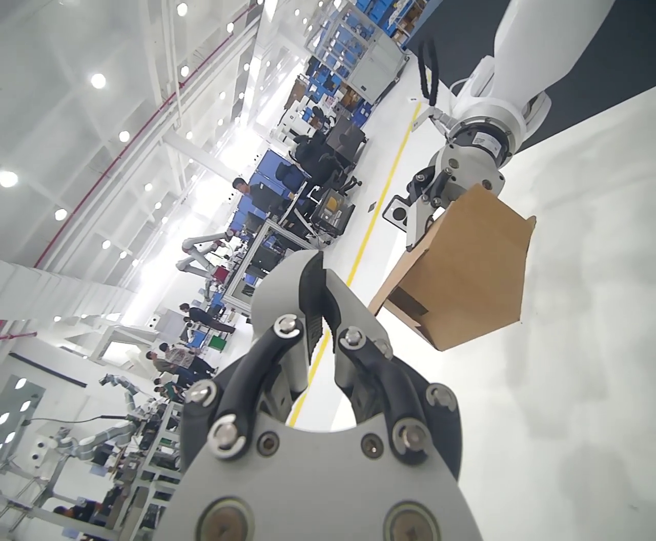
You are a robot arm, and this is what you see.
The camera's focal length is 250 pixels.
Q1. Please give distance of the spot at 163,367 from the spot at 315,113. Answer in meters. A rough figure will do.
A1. 6.10 m.

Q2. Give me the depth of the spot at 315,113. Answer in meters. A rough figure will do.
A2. 4.49 m.

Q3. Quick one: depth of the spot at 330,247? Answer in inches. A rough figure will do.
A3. 128 in.

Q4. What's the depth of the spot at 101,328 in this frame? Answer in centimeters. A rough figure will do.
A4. 572 cm.

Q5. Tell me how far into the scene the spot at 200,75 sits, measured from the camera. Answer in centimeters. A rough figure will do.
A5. 527 cm.

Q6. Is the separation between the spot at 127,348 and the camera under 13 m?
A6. Yes.

